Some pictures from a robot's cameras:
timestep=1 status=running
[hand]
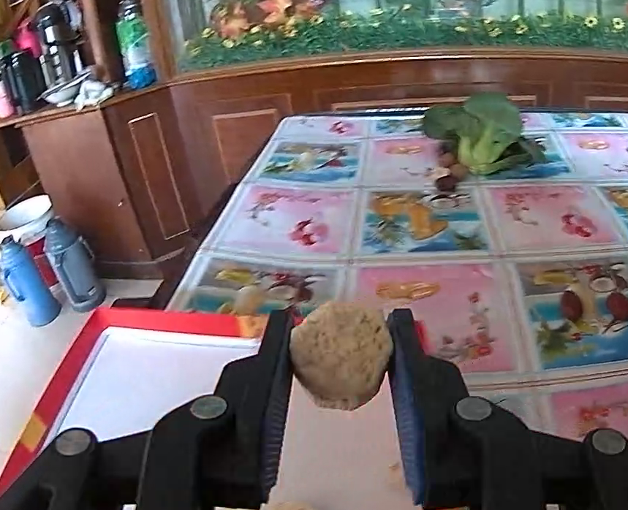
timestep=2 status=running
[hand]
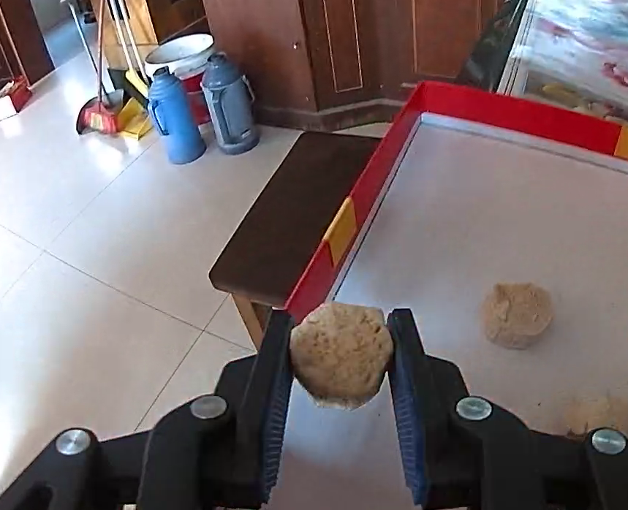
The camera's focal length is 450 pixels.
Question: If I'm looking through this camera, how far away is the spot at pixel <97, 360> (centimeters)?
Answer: The camera is 103.5 cm from the spot at pixel <97, 360>.

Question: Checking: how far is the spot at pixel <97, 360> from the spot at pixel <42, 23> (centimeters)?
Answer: Approximately 318.6 cm.

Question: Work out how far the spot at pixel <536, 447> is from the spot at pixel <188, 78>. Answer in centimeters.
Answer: They're about 156.4 cm apart.

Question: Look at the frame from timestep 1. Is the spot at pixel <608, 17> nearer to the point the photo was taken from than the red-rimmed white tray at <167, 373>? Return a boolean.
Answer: False

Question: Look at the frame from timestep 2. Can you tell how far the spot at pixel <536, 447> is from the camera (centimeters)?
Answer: I'd say 7.1 cm.

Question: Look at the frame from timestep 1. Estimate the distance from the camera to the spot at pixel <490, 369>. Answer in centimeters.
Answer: The camera is 28.4 cm from the spot at pixel <490, 369>.

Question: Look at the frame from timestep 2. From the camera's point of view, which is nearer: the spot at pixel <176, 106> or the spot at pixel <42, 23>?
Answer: It looks like the spot at pixel <176, 106> is nearer.

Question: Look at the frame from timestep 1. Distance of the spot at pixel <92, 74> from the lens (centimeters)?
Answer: 128.9 cm from the camera.

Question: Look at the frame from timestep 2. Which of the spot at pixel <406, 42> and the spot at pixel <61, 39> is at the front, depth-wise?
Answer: The spot at pixel <406, 42> sits closer.

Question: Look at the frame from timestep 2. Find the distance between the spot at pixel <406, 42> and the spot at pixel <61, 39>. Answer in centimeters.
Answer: Best guess: 299.3 cm.

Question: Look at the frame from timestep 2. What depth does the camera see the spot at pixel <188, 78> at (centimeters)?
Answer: Approximately 141.8 cm.

